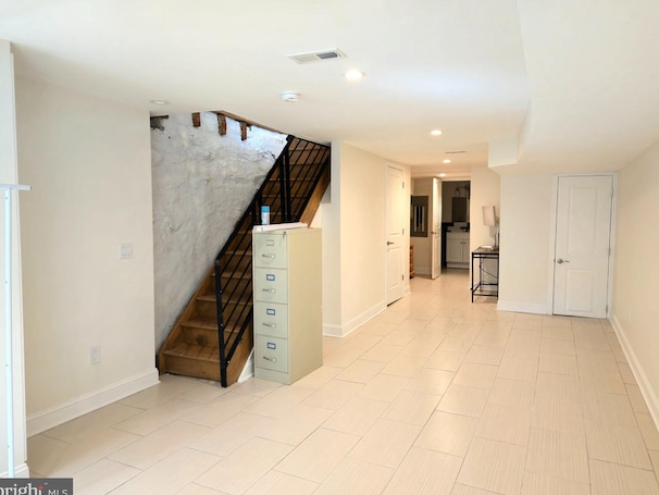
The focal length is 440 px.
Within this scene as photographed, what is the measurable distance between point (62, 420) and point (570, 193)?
6200mm

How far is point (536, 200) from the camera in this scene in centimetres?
615

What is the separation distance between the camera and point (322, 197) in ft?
17.2

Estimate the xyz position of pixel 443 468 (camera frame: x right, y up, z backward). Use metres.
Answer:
(0.65, -1.26, -2.51)

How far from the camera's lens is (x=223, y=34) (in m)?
2.09

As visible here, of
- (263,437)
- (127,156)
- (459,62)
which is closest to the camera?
(459,62)

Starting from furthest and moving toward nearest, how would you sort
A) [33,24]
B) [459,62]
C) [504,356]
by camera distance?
[504,356] → [459,62] → [33,24]

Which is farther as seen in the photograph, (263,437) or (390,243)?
(390,243)

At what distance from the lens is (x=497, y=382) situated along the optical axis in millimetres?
3771

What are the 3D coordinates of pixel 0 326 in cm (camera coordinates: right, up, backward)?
(-168, -40, -227)

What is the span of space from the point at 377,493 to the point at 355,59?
231cm

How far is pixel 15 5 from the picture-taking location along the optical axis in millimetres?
1865

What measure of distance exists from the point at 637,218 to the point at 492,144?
5.53 feet

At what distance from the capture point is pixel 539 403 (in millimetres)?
3349

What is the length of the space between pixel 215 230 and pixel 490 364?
3147 mm

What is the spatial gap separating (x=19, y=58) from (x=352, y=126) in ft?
8.63

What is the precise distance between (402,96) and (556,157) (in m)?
2.21

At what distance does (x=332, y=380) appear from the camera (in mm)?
3871

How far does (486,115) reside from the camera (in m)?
3.77

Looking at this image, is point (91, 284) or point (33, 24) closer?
point (33, 24)

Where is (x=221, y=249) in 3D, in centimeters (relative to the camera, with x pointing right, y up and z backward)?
(-119, -2, -486)

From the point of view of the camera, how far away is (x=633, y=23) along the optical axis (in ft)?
4.62

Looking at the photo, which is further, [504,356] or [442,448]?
[504,356]
